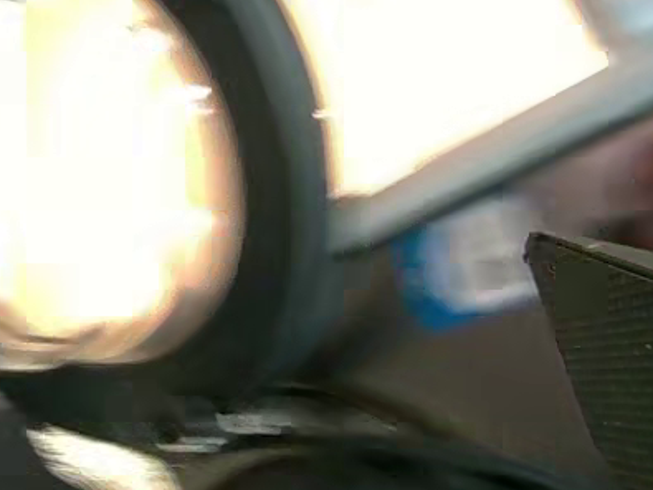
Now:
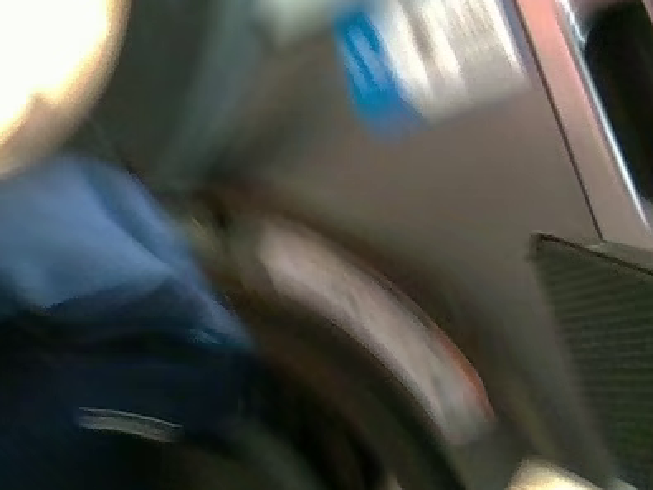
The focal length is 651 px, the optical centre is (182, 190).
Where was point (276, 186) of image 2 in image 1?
[360, 377]
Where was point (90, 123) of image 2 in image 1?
[208, 328]
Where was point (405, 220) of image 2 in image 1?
[465, 414]
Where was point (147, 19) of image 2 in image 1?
[250, 257]
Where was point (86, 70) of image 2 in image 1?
[206, 290]
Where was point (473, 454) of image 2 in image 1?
out of view
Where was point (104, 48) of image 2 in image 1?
[219, 276]
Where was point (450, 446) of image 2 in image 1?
out of view
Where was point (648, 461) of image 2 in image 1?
on the gripper
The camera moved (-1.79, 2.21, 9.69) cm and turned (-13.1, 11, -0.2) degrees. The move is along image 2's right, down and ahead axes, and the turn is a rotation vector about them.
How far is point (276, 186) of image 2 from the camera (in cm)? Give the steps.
Match in image 1: (360, 377)
Lens distortion: small
Without the rotation = (360, 377) rotated by (13.1, -11, 0.2) degrees = (226, 220)
Disparity in x = 226 - 276 = -50 px
Pixels from centre = 226 - 182 = 44 px
Depth = (focal length × move right - pixels from centre × move ahead) / disparity = (651 × (-1.79) - 44 × 9.69) / (-50) = (-1165.29 - 426.36) / (-50) = -1591.65 / (-50) = 31.8 cm
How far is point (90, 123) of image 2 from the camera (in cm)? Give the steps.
Match in image 1: (208, 328)
Lens distortion: small
Without the rotation = (208, 328) rotated by (13.1, -11, 0.2) degrees = (82, 177)
Disparity in y = 177 - 123 = 54 px
Pixels from centre = 177 - 190 = -13 px
Depth = (focal length × move down - pixels from centre × move ahead) / disparity = (651 × 2.21 - (-13) × 9.69) / 54 = (1438.71 - (-125.97)) / 54 = 1564.68 / 54 = 29.0 cm
